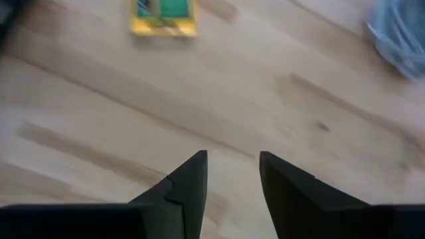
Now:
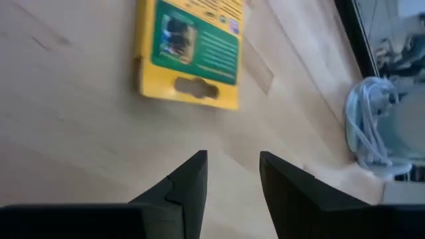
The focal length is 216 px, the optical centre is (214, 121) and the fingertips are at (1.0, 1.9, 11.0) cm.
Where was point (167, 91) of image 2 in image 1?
[146, 30]
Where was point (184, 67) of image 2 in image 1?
[153, 15]
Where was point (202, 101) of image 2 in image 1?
[169, 32]
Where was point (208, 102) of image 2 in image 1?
[174, 32]
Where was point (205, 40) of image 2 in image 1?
out of view
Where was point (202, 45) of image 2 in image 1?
out of view
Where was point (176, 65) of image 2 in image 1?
[147, 14]
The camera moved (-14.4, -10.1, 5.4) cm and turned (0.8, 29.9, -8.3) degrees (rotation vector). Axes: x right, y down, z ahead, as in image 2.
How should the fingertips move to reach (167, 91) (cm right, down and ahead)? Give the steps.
Same point in image 1: (146, 30)
Lens distortion: small
Corrected for the turn = (146, 30) rotated by (-0.8, -29.9, 8.3) degrees = (4, -22)
Parallax in x = 4 - 167 = -163 px
Pixels from centre = 4 - 214 = -210 px
Depth = (focal length · move right - pixels from centre · move ahead) / parallax = (216 · (-14.4) - (-210) · 5.4) / (-163) = (-3110.4 - (-1134)) / (-163) = -1976.4 / (-163) = 12.1 cm
Right of the camera = (x - centre x) · depth / focal length = (167 - 214) · 12.1 / 216 = -2.6 cm
Down from the camera = (y - centre y) · depth / focal length = (91 - 121) · 12.1 / 216 = -1.7 cm
Offset = (right, down, depth) - fingertips = (-2.6, -1.7, 12.1) - (1.0, 1.9, 11.0) = (-3.6, -3.6, 1.1) cm
Between the fingers? no
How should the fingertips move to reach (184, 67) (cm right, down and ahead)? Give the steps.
Same point in image 1: (153, 15)
Lens distortion: small
Corrected for the turn = (153, 15) rotated by (-0.8, -29.9, 8.3) degrees = (20, -37)
Parallax in x = 20 - 184 = -164 px
Pixels from centre = 20 - 214 = -194 px
Depth = (focal length · move right - pixels from centre · move ahead) / parallax = (216 · (-14.4) - (-194) · 5.4) / (-164) = (-3110.4 - (-1047.6)) / (-164) = -2062.8 / (-164) = 12.6 cm
Right of the camera = (x - centre x) · depth / focal length = (184 - 214) · 12.6 / 216 = -1.8 cm
Down from the camera = (y - centre y) · depth / focal length = (67 - 121) · 12.6 / 216 = -3.1 cm
Offset = (right, down, depth) - fingertips = (-1.8, -3.1, 12.6) - (1.0, 1.9, 11.0) = (-2.8, -5.0, 1.6) cm
Between the fingers? no
